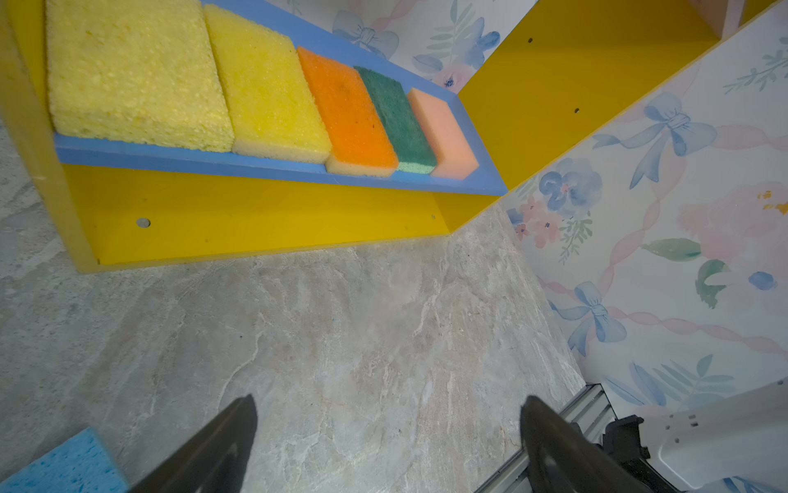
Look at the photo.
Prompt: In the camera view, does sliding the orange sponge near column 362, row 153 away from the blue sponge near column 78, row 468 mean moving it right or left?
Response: right

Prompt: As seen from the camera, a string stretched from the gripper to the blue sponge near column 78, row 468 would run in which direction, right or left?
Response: left

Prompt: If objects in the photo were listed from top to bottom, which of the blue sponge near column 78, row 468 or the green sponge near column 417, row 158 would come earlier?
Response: the green sponge

